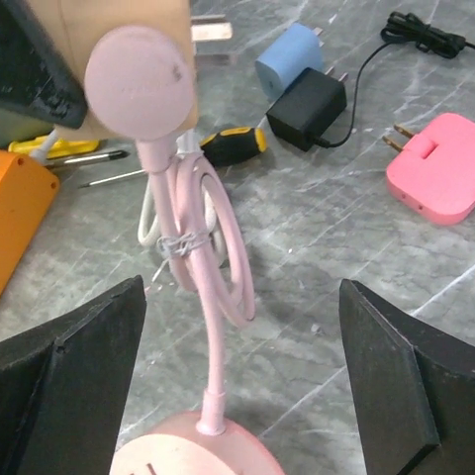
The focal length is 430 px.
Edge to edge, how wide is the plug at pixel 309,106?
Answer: Roughly 5.4cm.
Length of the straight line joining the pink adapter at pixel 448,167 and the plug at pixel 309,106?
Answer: 10.1cm
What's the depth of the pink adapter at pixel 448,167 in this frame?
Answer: That's 26.3cm.
